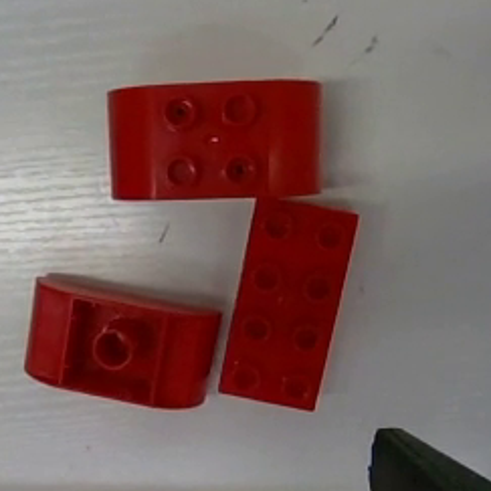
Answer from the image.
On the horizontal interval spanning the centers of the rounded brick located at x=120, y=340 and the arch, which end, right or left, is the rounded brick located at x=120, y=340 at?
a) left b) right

a)

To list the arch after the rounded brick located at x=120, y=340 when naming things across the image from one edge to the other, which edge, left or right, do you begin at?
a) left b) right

a)

